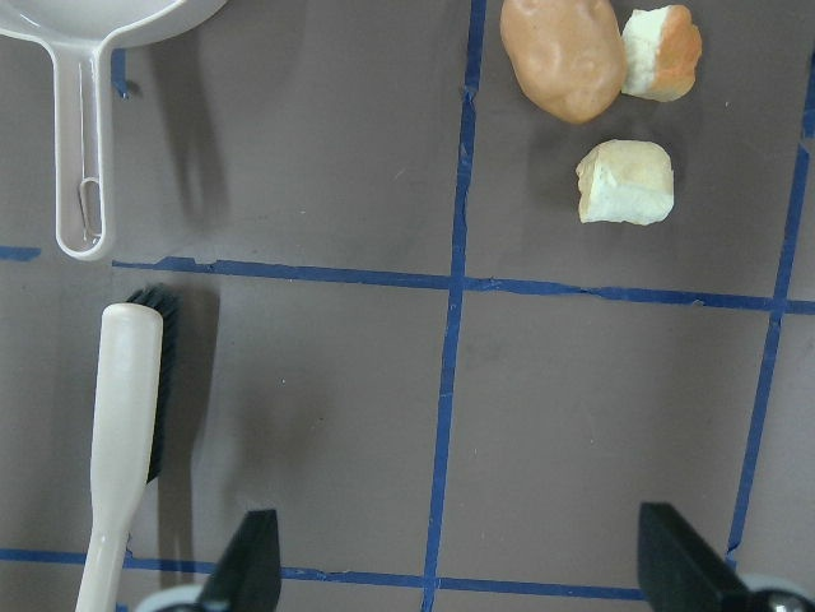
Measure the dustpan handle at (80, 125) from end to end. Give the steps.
Actual span ≈ 12.7 cm
Edge pixels: (80, 50), (82, 259)
Span in pixels = √((82 - 80)² + (259 - 50)²) = 209 px
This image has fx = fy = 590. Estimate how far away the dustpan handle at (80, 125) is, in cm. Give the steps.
Depth = focal length × actual span / span in pixels = 590 × 12.7 / 209 = 35.9 cm
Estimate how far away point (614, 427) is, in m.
0.449
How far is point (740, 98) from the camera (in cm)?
40.8
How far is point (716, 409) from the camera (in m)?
0.447
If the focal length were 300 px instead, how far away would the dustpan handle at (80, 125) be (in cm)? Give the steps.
Depth = focal length × actual span / span in pixels = 300 × 12.7 / 209 = 18.2 cm
